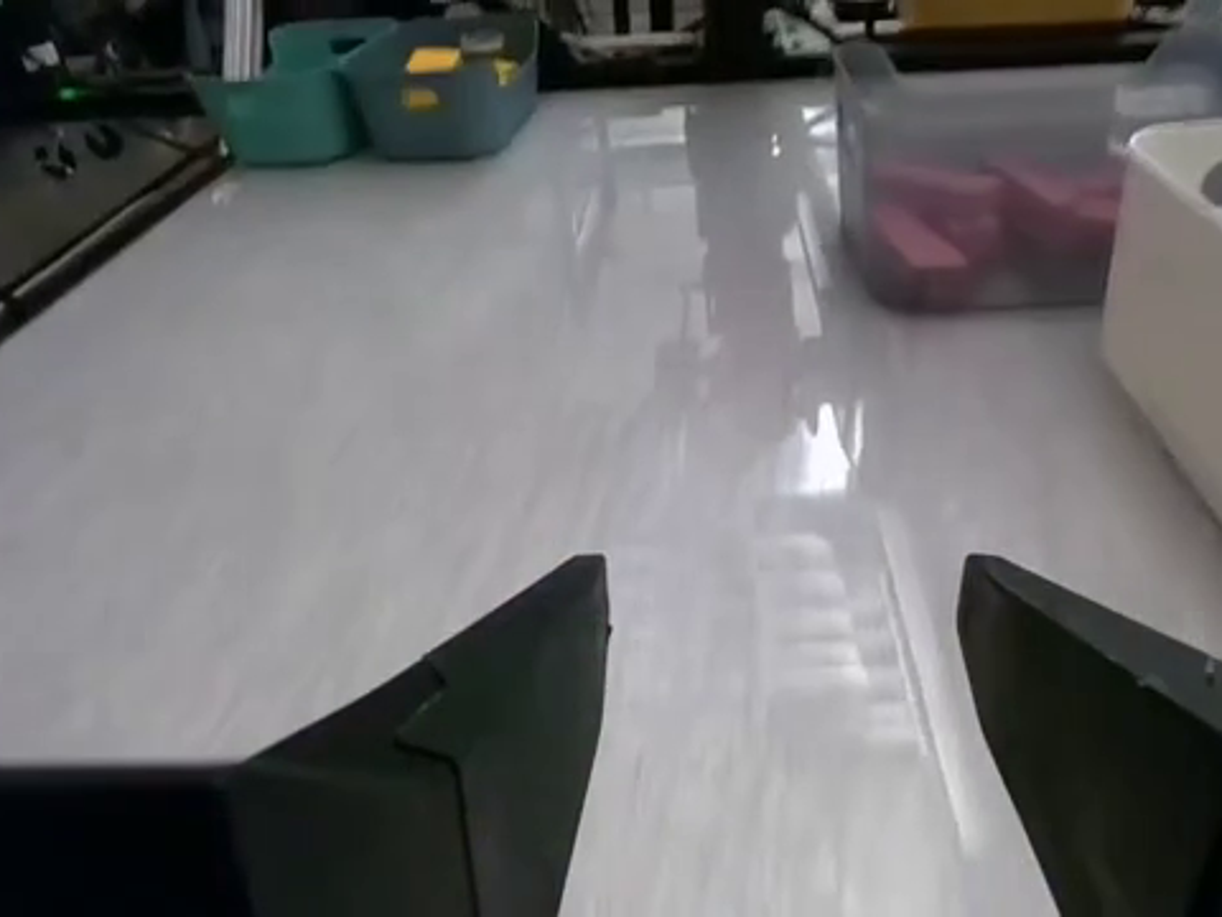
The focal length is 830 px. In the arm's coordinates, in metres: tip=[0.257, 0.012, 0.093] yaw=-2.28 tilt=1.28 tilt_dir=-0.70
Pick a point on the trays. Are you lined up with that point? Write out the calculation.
Trays: pixel (976, 217)
Spot straight below the gripper: below the image
Offset right in the image ≈ 0.114 m
Offset up in the image ≈ 0.279 m
Image right, in the arm's axes = (cos(yaw), sin(yaw)) = (cos(-2.28), sin(-2.28)) = (-0.651, -0.759)
Image up, in the arm's axes = (-sin(yaw), cos(yaw)) = (0.759, -0.651)
Move = offset right * image right + offset up * image up = 0.114 * (-0.651, -0.759) + 0.279 * (0.759, -0.651) = (0.138, -0.268) m
Goal = tip + move = (0.257, 0.012) + (0.138, -0.268) = (0.395, -0.256) m
Length of the move = sqrt(0.138^2 + (-0.268)^2) = 0.301 m
Lined up (within 0.02 m)? 0.301 >= 0.02, so no
